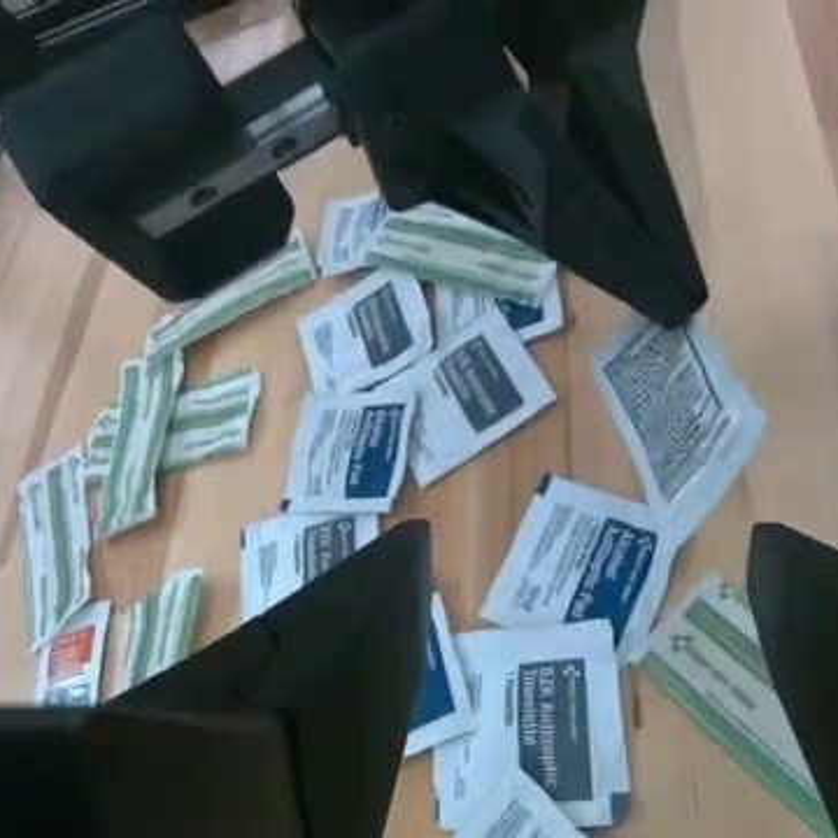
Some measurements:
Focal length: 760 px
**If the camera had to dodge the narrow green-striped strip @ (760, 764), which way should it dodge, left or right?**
Left

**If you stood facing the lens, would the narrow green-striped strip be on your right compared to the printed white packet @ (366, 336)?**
No

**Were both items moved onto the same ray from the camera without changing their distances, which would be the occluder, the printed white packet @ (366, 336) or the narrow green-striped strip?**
The narrow green-striped strip

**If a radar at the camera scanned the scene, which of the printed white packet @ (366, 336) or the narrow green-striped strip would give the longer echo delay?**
The printed white packet

